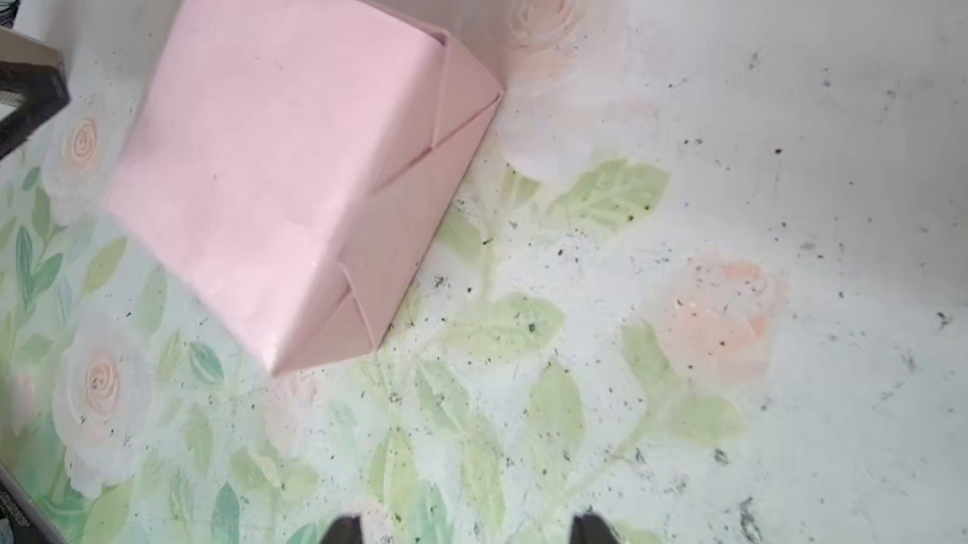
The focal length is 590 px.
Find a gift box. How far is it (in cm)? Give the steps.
Position in the image: (318, 109)
Endpoints: (221, 321), (363, 1)
Size in pixels = √((363 − 221)² + (321 − 1)²) = 350 px
True size ≈ 13.3 cm
Distance from the camera = focal length × true size / size in pixels = 590 × 13.3 / 350 = 22.4 cm
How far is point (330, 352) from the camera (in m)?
0.259
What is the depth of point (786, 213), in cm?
22.2
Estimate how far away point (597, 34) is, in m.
0.270
